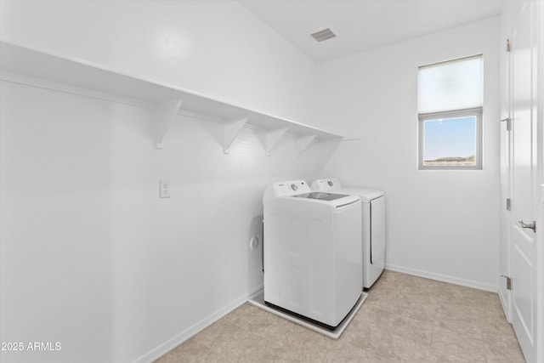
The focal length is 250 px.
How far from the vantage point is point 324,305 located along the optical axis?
187cm

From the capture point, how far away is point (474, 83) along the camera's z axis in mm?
2574

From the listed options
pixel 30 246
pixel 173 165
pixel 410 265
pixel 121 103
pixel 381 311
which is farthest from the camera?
pixel 410 265

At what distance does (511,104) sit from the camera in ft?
6.04

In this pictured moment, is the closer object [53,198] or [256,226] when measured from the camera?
[53,198]

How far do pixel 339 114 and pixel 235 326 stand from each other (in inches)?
108

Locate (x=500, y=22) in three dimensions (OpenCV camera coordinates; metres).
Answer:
(2.21, -1.54, 2.40)

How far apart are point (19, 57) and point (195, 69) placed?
1064 mm

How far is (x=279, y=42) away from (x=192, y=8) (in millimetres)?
1178

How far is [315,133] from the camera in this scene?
2791 mm

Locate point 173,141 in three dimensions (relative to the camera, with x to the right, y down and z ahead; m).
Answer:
(-0.67, -0.27, 1.69)

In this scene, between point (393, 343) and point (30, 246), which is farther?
point (393, 343)

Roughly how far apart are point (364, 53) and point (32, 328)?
12.4 feet

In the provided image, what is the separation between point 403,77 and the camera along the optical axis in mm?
2902

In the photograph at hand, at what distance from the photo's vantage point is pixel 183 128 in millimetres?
1750

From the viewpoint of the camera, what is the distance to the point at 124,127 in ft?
4.73

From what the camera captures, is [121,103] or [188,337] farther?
[188,337]

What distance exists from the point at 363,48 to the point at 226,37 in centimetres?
185

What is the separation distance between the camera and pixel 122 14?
141cm

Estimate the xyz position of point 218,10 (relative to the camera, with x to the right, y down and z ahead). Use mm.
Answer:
(-431, -1386, 2016)

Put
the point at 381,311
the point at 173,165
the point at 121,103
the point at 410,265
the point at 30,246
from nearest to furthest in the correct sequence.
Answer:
1. the point at 30,246
2. the point at 121,103
3. the point at 173,165
4. the point at 381,311
5. the point at 410,265

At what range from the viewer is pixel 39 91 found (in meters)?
1.14

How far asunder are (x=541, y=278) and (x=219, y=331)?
1870 mm
